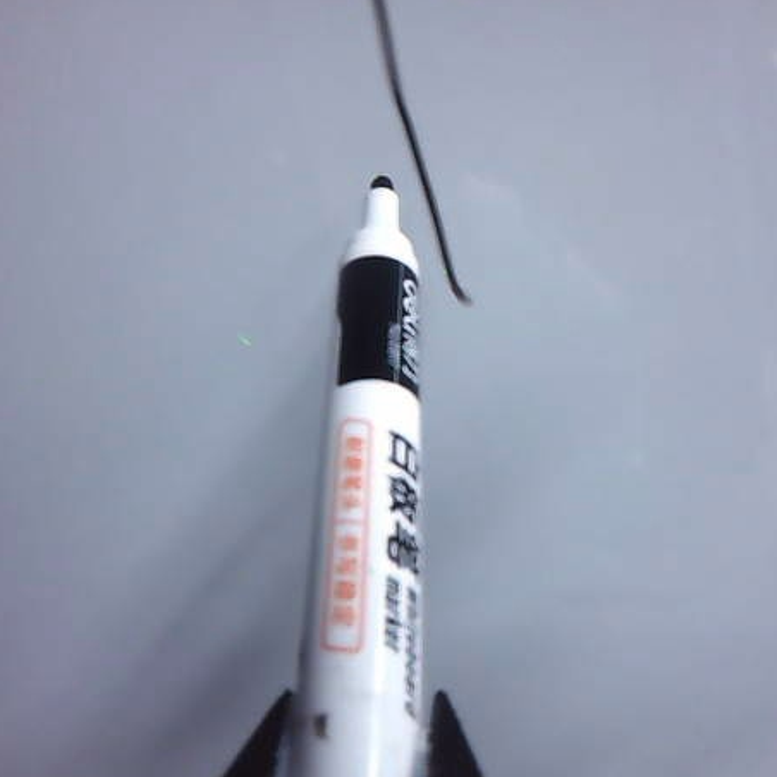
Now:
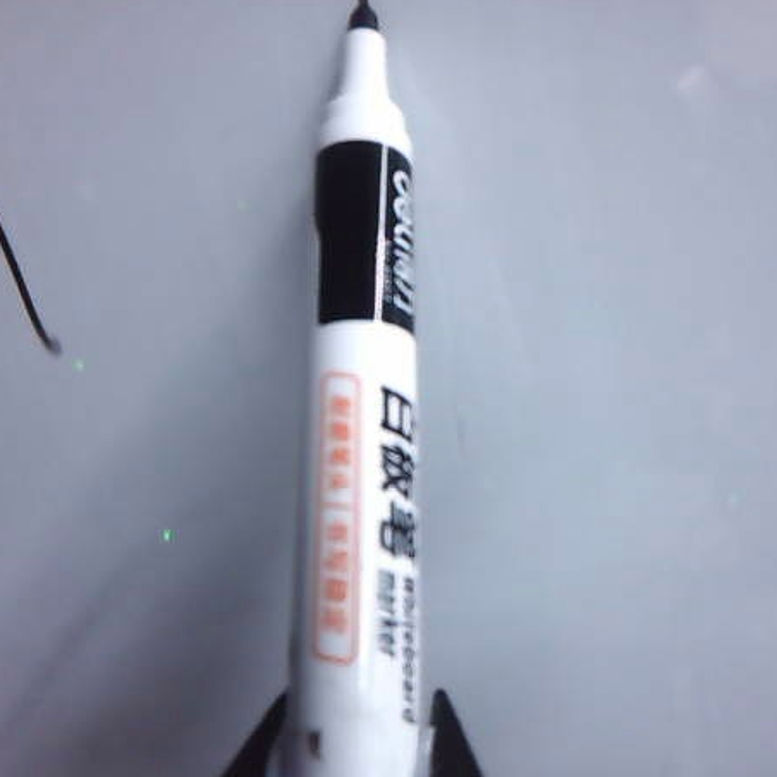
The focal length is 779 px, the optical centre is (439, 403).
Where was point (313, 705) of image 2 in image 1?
moved
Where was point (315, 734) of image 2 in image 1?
on the gripper
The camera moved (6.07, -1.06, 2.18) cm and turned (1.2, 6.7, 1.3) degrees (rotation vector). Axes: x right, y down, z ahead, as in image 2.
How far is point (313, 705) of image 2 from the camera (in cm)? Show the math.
Same point in image 1: it moved, so can't triangulate
Estimated depth ≈ 8.0 cm
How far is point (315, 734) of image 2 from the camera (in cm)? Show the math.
Same point in image 1: it moves with the camera, so can't triangulate
Estimated depth ≈ 8.1 cm
